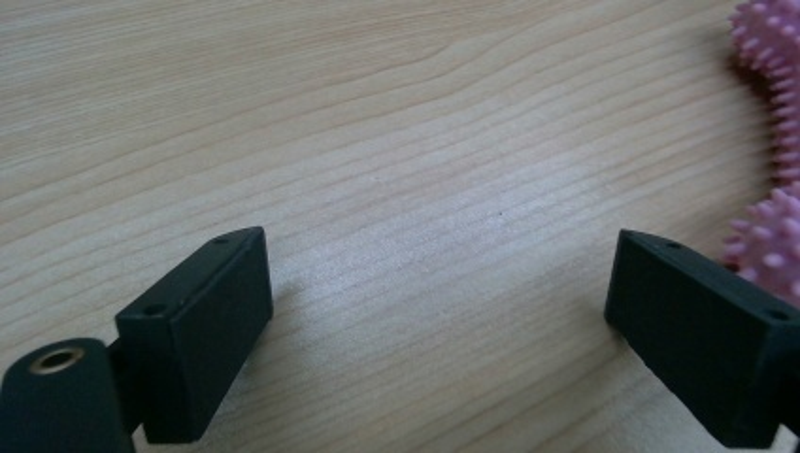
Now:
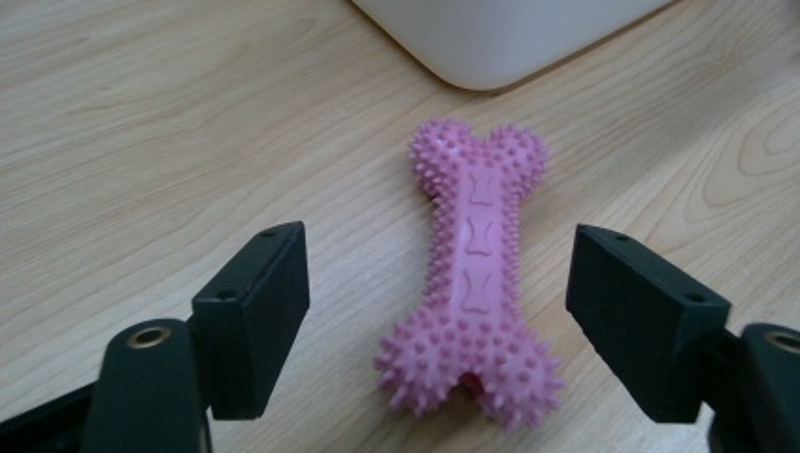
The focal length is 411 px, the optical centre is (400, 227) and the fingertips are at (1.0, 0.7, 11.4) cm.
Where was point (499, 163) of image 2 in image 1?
out of view
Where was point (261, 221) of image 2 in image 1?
[518, 71]
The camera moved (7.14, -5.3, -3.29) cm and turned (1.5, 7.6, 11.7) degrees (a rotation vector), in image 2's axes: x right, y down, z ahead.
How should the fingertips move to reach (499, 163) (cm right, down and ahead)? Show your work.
Same point in image 1: out of view, so can't triangulate
Depth by eye ~ 16.1 cm
Right of the camera = (x - centre x) * depth / focal length = (499 - 400) * 16.1 / 411 = 3.9 cm
Down from the camera = (y - centre y) * depth / focal length = (163 - 227) * 16.1 / 411 = -2.5 cm
Offset = (right, down, depth) - fingertips = (3.9, -2.5, 16.1) - (1.0, 0.7, 11.4) = (2.9, -3.2, 4.7) cm
Would closing now pinch that exact spot? no
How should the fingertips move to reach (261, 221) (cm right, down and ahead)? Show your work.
Same point in image 1: (518, 71)
Lens distortion: small
Corrected for the turn = (518, 71) rotated by (-1.5, -7.6, -11.7) degrees = (429, 72)
Disparity in x = 429 - 261 = 168 px
Pixels from centre = 429 - 400 = 29 px
Depth = (focal length * move right - pixels from centre * move ahead) / disparity = (411 * 7.14 - 29 * (-3.29)) / 168 = (2934.54 - (-95.41)) / 168 = 3029.95 / 168 = 18.0 cm
Right of the camera = (x - centre x) * depth / focal length = (261 - 400) * 18.0 / 411 = -6.1 cm
Down from the camera = (y - centre y) * depth / focal length = (221 - 227) * 18.0 / 411 = -0.3 cm
Offset = (right, down, depth) - fingertips = (-6.1, -0.3, 18.0) - (1.0, 0.7, 11.4) = (-7.1, -1.0, 6.6) cm
Would closing now pinch that exact spot? no
